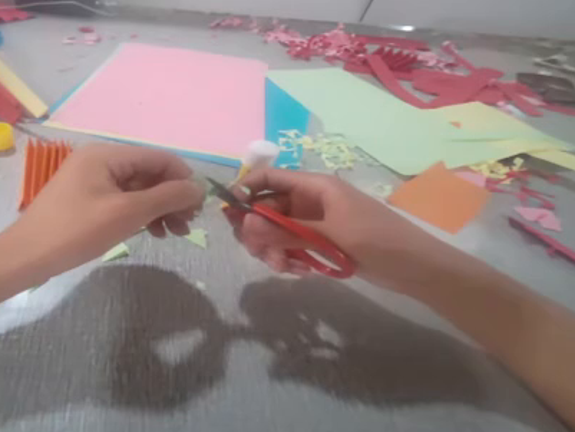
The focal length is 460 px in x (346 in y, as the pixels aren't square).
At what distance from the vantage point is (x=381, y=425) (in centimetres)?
29.8

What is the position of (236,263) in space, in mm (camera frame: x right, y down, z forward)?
(-39, 47, 354)

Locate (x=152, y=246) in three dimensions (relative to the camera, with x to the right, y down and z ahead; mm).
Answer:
(-101, 33, 341)

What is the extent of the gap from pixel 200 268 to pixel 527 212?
1.118 feet

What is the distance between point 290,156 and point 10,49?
0.439 metres

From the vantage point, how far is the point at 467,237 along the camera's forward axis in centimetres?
46.5

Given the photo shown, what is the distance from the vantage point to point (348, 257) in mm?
261

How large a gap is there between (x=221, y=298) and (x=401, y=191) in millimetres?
247

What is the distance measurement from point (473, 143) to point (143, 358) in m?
0.475

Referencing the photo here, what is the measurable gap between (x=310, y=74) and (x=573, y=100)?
1.346 feet

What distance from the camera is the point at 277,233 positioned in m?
0.251

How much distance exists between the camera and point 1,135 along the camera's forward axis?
363mm

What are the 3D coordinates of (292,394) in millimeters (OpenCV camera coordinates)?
(-1, 136, 295)

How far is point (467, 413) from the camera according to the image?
0.324 metres

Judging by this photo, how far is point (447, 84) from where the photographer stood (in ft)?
2.500

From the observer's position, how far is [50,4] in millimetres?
651

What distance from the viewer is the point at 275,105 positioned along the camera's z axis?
1.895 feet
